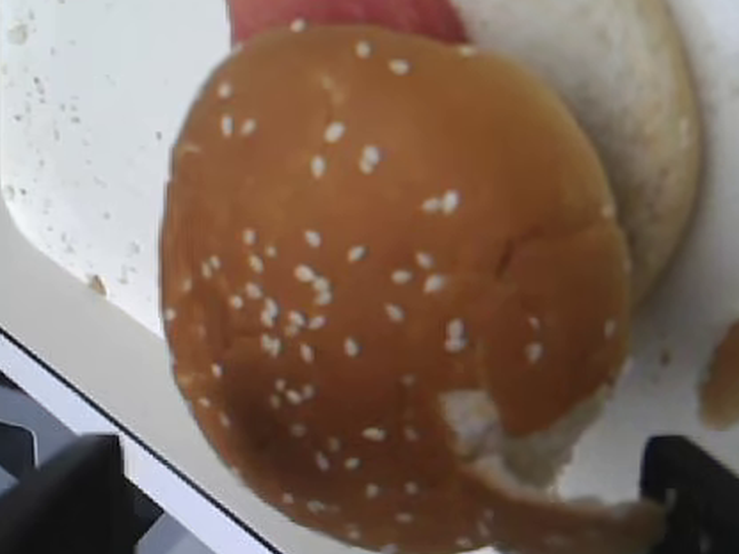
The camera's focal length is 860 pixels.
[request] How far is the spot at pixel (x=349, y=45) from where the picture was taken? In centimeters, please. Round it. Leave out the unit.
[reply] 12
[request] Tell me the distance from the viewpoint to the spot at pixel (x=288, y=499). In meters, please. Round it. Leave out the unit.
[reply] 0.14
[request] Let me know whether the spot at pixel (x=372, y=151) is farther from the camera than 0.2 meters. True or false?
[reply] False
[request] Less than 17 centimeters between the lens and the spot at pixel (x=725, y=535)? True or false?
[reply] True
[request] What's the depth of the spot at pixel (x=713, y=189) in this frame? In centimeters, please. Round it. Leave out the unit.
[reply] 14
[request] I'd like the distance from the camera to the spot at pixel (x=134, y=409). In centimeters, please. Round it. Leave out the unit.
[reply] 23
